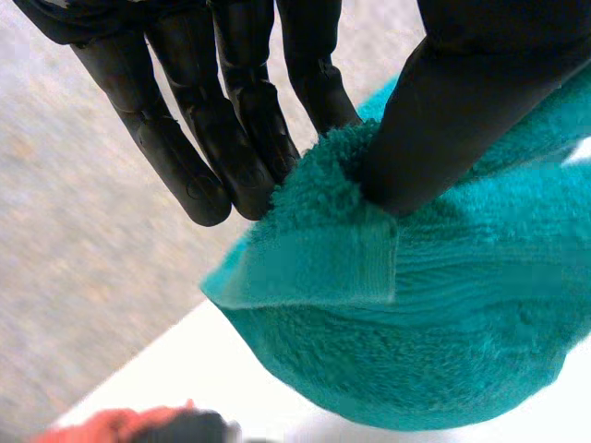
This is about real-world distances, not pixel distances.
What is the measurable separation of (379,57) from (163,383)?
826 millimetres

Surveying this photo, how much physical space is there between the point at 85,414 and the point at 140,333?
15.4cm

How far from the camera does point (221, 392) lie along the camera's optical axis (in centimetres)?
51.0

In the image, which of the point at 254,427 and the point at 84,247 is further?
the point at 84,247

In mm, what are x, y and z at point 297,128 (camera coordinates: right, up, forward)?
(3, 215, 813)

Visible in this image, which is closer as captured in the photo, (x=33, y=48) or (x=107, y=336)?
(x=33, y=48)

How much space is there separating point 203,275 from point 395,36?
71.4 centimetres

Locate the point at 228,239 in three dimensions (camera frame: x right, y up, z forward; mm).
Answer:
(-137, -30, 733)

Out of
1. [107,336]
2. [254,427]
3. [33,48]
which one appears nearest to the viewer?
[254,427]

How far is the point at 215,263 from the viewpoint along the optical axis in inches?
28.76

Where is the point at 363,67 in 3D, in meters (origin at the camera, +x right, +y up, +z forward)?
(0.159, 0.372, 0.855)

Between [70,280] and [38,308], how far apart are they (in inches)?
2.59

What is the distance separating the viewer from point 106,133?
591 mm

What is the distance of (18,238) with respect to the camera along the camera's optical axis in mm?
563

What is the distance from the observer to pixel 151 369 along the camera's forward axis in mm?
634

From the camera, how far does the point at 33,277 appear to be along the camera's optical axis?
584 mm

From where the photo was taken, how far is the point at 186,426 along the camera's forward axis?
388mm

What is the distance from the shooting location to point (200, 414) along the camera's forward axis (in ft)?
1.346

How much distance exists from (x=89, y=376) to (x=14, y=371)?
112 mm

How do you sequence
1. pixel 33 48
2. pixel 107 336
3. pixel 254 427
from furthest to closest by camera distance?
pixel 107 336 → pixel 33 48 → pixel 254 427

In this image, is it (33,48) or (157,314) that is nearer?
(33,48)

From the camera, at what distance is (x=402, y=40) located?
34.60 inches

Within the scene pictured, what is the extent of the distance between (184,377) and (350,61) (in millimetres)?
742
